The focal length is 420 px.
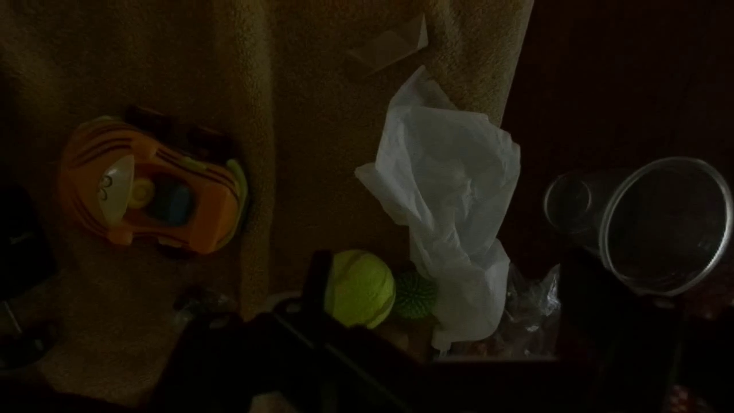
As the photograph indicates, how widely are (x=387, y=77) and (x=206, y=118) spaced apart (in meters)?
0.137

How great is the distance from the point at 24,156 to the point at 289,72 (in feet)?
0.637

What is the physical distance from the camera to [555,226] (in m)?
0.371

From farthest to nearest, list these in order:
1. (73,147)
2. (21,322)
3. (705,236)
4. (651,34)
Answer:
(651,34) > (21,322) > (705,236) > (73,147)

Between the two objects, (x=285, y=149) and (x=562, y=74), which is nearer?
(x=285, y=149)

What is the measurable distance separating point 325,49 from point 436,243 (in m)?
0.165

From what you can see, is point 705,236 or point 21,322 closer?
point 705,236

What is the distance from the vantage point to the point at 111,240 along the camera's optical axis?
0.269 m

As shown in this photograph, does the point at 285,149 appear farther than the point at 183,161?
Yes

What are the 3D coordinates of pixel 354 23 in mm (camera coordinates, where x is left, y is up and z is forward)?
(11, 137, 310)

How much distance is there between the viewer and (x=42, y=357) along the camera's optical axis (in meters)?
0.316

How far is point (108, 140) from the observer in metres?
0.260

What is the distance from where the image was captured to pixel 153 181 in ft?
0.909

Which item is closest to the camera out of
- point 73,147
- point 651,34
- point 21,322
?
point 73,147

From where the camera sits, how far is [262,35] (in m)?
0.293

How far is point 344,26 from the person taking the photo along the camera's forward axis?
0.309 m

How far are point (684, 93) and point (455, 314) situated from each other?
0.281 m

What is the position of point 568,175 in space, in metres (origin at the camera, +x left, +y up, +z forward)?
(-0.174, 0.030, 0.368)

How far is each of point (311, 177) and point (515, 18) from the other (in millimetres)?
204

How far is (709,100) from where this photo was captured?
1.226 feet

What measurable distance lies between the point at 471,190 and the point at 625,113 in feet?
0.556

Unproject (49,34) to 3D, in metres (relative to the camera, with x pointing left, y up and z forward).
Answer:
(0.214, 0.117, 0.281)

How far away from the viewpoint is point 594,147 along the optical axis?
36.8 centimetres
